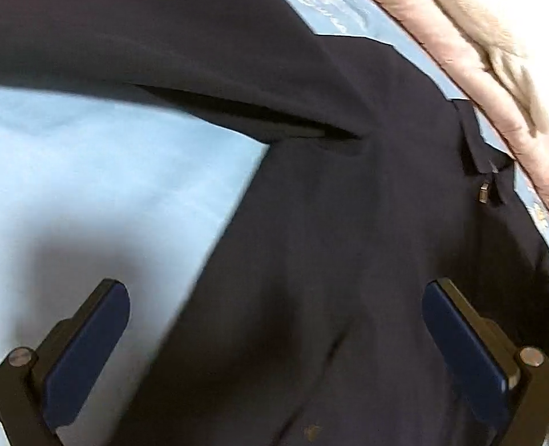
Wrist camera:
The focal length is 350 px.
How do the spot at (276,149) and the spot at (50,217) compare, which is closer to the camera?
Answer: the spot at (50,217)
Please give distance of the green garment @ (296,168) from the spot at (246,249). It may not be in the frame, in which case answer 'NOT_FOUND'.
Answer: NOT_FOUND
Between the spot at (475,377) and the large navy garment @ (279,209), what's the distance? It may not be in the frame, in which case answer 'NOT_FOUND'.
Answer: 0.16 meters
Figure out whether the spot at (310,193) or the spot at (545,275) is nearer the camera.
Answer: the spot at (310,193)
